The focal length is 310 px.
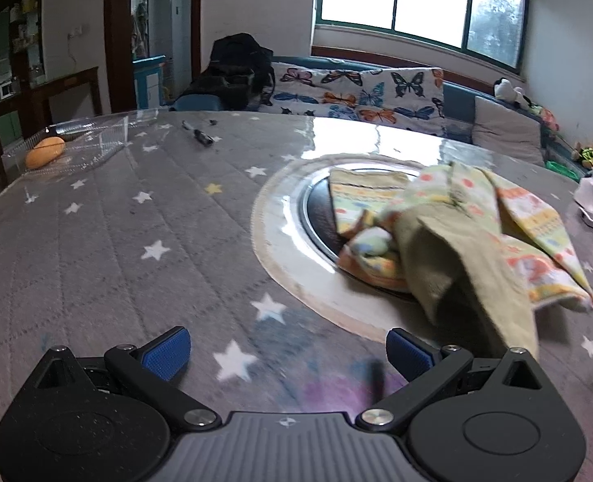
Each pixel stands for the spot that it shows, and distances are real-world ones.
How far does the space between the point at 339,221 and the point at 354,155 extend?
18.5cm

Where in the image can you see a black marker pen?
(199, 134)

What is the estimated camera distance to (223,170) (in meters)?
0.351

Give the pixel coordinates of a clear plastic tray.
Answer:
(78, 144)

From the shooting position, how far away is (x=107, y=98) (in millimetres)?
2047

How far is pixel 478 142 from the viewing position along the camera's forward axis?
69.04 inches

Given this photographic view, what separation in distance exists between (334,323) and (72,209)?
302mm

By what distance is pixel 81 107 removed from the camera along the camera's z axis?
205.1 centimetres

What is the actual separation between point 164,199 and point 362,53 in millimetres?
2285

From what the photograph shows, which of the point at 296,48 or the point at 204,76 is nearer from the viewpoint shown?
the point at 204,76

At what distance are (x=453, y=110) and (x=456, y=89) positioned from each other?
0.160 meters

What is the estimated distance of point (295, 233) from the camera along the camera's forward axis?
0.262 m

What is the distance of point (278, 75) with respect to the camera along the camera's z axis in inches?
67.66

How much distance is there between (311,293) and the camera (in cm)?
20.8

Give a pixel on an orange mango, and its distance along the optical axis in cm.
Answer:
(44, 153), 37.8 cm

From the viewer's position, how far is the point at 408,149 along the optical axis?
1.549 feet

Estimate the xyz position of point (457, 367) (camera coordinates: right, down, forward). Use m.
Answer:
(0.052, 0.039, 0.081)

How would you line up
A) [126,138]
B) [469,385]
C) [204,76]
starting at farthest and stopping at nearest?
[204,76], [126,138], [469,385]

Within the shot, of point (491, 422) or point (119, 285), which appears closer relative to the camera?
point (491, 422)

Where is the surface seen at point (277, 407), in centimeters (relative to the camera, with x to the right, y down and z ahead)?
(-0.9, 8.6, 14.1)

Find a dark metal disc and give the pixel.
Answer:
(316, 210)
